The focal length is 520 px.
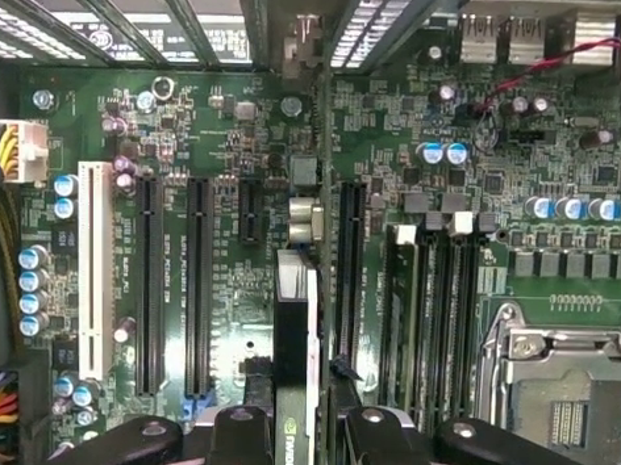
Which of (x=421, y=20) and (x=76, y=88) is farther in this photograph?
(x=76, y=88)

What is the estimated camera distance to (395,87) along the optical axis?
8.23 inches

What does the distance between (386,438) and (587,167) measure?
0.554 feet

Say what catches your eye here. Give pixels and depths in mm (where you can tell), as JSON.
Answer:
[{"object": "motherboard", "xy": [237, 155], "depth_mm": 208}, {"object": "gpu", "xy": [296, 313]}, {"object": "processor socket", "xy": [565, 399], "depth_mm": 226}]

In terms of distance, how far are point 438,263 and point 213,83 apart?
0.116 m

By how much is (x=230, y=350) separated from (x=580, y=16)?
0.181 m

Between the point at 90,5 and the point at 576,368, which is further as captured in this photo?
the point at 576,368

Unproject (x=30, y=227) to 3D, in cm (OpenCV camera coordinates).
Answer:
(-11.5, -0.2, 20.4)

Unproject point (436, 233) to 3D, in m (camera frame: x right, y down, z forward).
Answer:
(0.048, 0.000, 0.202)

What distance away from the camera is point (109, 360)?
0.208m

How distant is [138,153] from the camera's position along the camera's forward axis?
0.672ft

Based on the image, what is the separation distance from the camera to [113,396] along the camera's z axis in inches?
8.45

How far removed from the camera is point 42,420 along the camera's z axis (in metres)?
0.203

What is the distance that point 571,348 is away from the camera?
222 millimetres

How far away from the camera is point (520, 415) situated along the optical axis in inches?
8.87

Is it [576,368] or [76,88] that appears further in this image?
[576,368]

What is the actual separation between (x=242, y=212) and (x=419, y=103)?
0.084 metres

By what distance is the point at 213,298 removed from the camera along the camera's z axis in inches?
8.41
